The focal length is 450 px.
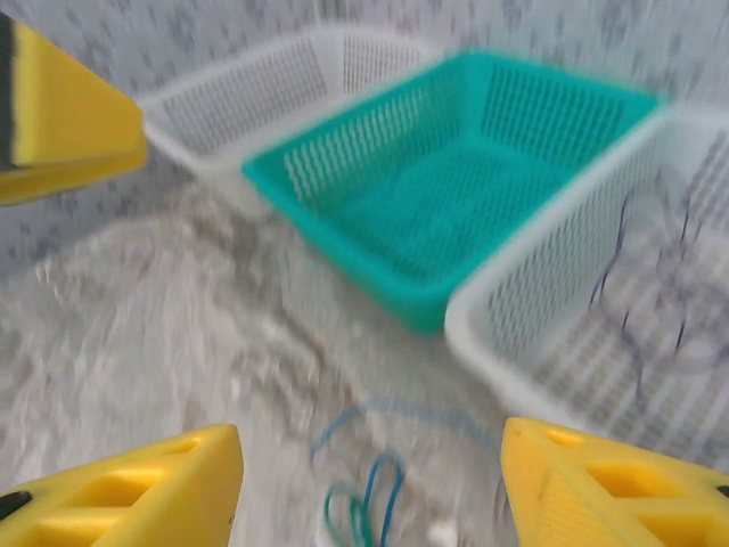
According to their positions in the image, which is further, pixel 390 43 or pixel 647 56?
pixel 390 43

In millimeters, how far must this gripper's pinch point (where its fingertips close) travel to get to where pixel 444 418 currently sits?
262

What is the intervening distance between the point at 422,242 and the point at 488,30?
0.286 metres

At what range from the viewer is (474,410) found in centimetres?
33.9

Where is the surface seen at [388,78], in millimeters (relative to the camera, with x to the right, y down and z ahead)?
(33, -282, 638)

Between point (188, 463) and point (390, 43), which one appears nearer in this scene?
point (188, 463)

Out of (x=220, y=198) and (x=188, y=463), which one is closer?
(x=188, y=463)

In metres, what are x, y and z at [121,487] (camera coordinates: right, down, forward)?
(-0.040, 0.035, 0.072)

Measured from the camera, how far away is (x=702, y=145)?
39.6 centimetres

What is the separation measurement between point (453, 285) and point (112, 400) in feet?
1.016

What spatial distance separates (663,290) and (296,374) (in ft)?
1.070

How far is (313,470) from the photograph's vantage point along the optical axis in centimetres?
32.2

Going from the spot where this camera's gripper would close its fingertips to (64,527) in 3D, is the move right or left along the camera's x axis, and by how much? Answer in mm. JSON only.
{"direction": "left", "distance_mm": 41}

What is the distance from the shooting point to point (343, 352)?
39.0 centimetres

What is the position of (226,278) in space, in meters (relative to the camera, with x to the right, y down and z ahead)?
(-0.148, 0.005, 0.471)

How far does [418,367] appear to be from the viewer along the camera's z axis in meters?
0.371

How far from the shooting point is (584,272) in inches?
14.91

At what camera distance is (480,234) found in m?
0.470

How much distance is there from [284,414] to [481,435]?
153 millimetres

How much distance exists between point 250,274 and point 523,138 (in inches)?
14.33

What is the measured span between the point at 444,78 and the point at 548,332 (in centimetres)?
34.1

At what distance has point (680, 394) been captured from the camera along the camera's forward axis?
0.320m

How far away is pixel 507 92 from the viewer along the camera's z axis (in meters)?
0.538

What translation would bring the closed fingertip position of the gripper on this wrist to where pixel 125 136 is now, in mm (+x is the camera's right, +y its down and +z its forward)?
(-75, -78, 42)

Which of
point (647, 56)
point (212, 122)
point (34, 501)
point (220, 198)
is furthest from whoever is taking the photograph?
point (212, 122)

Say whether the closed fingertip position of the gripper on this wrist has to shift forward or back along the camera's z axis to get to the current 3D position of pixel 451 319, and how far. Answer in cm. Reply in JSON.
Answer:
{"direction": "forward", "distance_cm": 17.4}

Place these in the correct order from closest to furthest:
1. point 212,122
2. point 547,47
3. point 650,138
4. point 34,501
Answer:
point 34,501 → point 650,138 → point 547,47 → point 212,122
